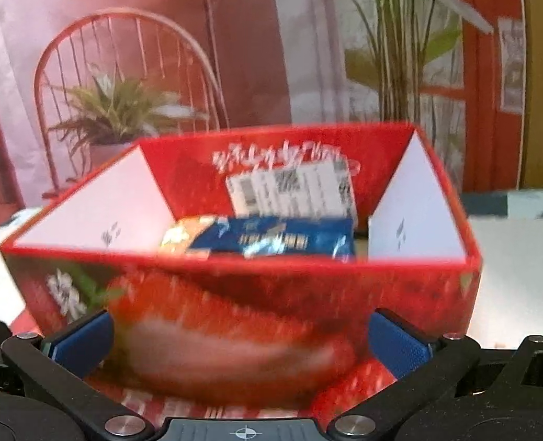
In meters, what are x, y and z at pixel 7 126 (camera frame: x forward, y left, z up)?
(0.745, 0.614, 0.221)

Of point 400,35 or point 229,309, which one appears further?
point 400,35

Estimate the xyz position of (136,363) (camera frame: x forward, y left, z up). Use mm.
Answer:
(258, 96, -104)

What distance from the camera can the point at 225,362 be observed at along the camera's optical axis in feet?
0.762

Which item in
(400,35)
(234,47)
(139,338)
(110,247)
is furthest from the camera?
(234,47)

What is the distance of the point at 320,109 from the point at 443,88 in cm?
20.8

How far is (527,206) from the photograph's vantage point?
1.513 feet

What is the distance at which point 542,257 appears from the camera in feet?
1.176

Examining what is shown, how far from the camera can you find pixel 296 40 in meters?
0.574

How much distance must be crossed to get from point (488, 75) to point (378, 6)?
20.7 cm

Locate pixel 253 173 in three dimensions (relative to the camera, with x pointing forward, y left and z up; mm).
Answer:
(423, 19, 50)

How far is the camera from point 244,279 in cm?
19.5

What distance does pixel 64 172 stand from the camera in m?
0.781

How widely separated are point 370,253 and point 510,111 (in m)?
0.400

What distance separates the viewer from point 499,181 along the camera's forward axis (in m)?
0.604

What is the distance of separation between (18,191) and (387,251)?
896 mm

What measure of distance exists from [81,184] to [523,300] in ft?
1.432

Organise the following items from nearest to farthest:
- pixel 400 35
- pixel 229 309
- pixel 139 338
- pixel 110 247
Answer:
pixel 229 309
pixel 139 338
pixel 110 247
pixel 400 35

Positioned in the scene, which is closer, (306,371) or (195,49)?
(306,371)

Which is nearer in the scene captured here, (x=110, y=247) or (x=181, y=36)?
(x=110, y=247)

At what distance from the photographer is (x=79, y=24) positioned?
1.992ft

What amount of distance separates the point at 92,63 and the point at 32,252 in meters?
0.553

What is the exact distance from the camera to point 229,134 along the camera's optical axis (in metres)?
0.411
